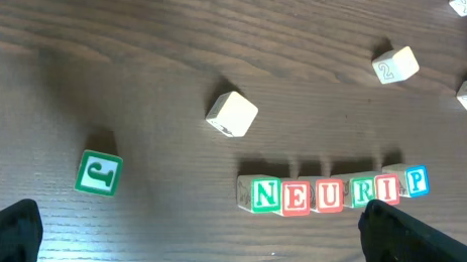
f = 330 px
Prompt: Would a gripper entering from the right border of the photo reach the green cube at [100, 168] sooner than one entering from the left border? Answer in JSON.
Response: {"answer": "no"}

Prompt: Suppose the image is mirrored so that its left and right trade places. Is the green cube at [100, 168] then on the left or right side? Answer in JSON.
Response: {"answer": "right"}

